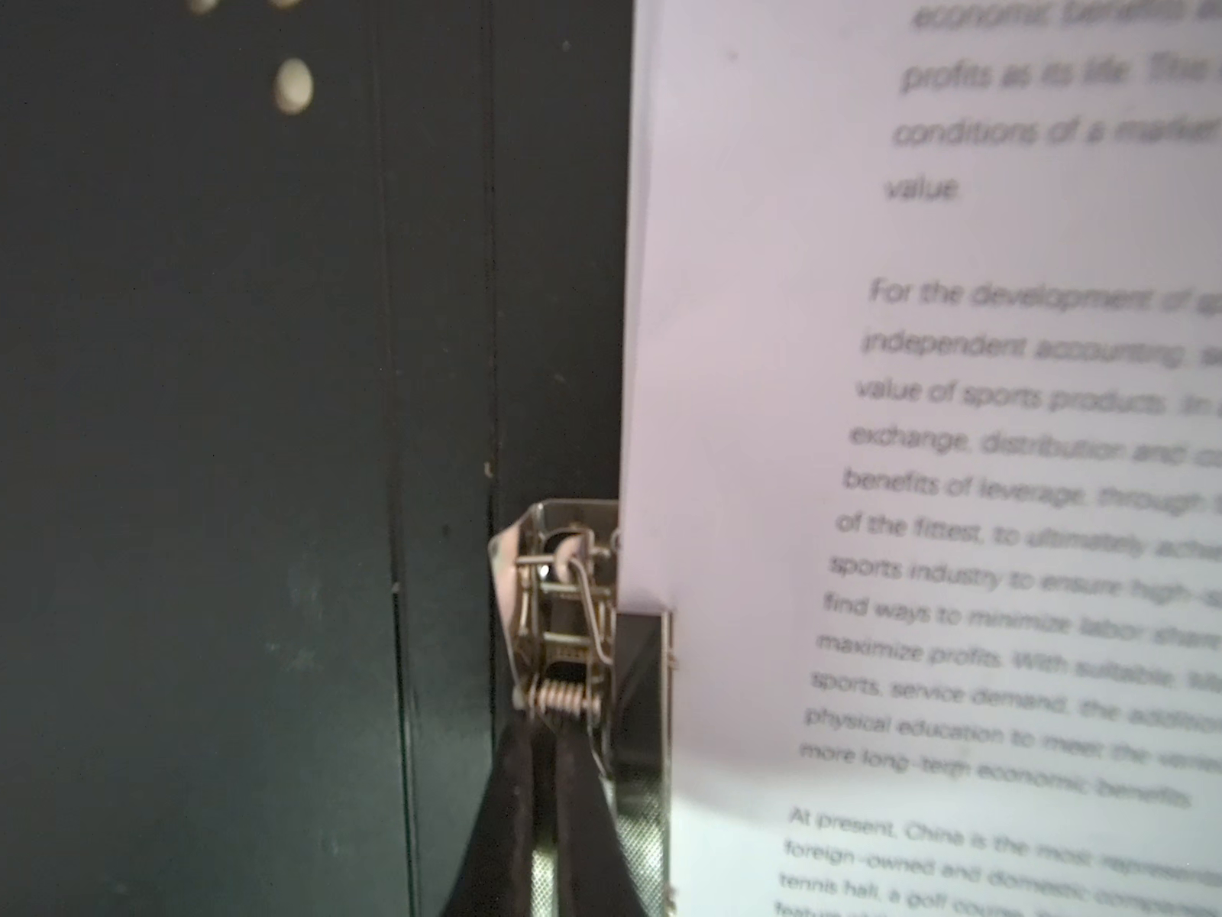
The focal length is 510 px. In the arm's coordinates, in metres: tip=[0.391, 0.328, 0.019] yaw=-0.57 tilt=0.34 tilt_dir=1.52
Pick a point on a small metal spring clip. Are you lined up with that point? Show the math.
Small metal spring clip: at (566, 604)
Where the gripper would land: (541, 721)
Gap right in the image ≈ 0.006 m
Gap up in the image ≈ 0.026 m
Image right, in the arm's axes = (cos(yaw), sin(yaw)) = (cos(-0.57), sin(-0.57)) = (0.842, -0.540)
Image up, in the arm's axes = (-sin(yaw), cos(yaw)) = (0.540, 0.842)
Move = gap right × image right + gap up × image up = 0.006 × (0.842, -0.540) + 0.026 × (0.540, 0.842) = (0.019, 0.019) m
Target = tip + move = (0.391, 0.328) + (0.019, 0.019) = (0.410, 0.347) m
Distance to move = √(0.019² + 0.019²) = 0.027 m
Lined up (within 0.02 m)? 0.027 ≥ 0.02, so no
